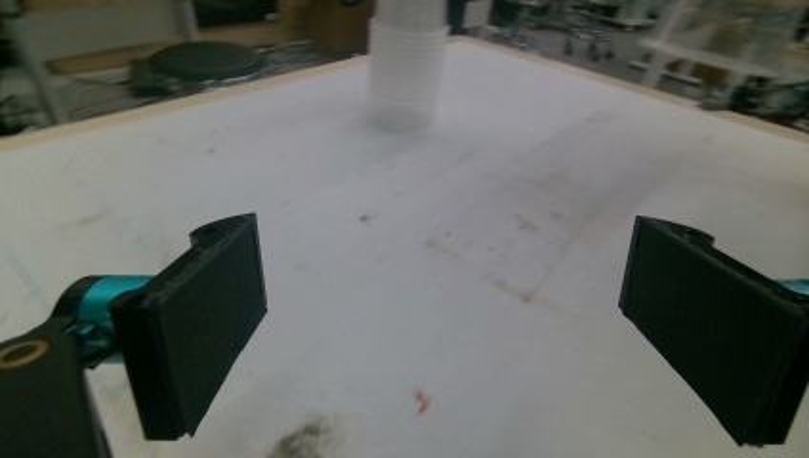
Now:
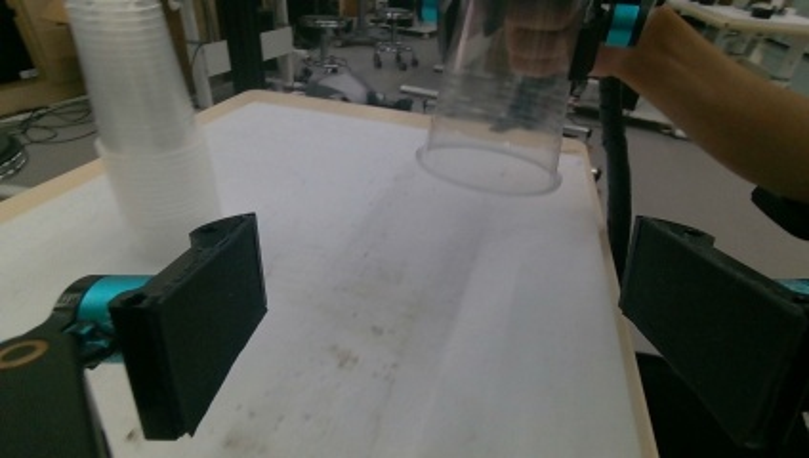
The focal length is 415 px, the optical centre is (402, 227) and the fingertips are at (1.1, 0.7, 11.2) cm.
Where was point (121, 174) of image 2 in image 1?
[383, 47]
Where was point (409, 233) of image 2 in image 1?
[596, 159]
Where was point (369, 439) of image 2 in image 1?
[539, 277]
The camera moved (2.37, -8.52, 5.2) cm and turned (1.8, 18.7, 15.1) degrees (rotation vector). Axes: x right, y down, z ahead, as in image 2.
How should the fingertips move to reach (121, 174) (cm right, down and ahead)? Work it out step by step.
In image 1: (383, 47)
Lens distortion: small
Without the rotation = (383, 47) rotated by (-1.8, -18.7, -15.1) degrees = (193, 77)
Parallax in y = 77 - 174 = -97 px
Pixels from centre = 77 - 227 = -150 px
Depth = (focal length * move down - pixels from centre * move ahead) / parallax = (415 * (-8.52) - (-150) * 5.2) / (-97) = (-3535.8 - (-780)) / (-97) = -2755.8 / (-97) = 28.4 cm
Right of the camera ≈ -19.5 cm
Down from the camera ≈ -3.7 cm
Offset = (right, down, depth) - fingertips = (-19.5, -3.7, 28.4) - (1.1, 0.7, 11.2) = (-20.6, -4.4, 17.2) cm
Would the fingertips close on that exact spot? no
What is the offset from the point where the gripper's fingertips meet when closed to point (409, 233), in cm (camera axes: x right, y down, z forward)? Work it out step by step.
In image 1: (596, 159)
Lens distortion: small
Without the rotation = (596, 159) rotated by (-1.8, -18.7, -15.1) degrees = (429, 150)
Parallax in y = 150 - 233 = -83 px
Pixels from centre = 150 - 227 = -77 px
Depth = (focal length * move down - pixels from centre * move ahead) / parallax = (415 * (-8.52) - (-77) * 5.2) / (-83) = (-3535.8 - (-400.4)) / (-83) = -3135.4 / (-83) = 37.8 cm
Right of the camera = (x - centre x) * depth / focal length = (409 - 402) * 37.8 / 415 = 0.6 cm
Down from the camera = (y - centre y) * depth / focal length = (233 - 227) * 37.8 / 415 = 0.5 cm
Offset = (right, down, depth) - fingertips = (0.6, 0.5, 37.8) - (1.1, 0.7, 11.2) = (-0.5, -0.2, 26.6) cm
Would the fingertips close on that exact spot? no
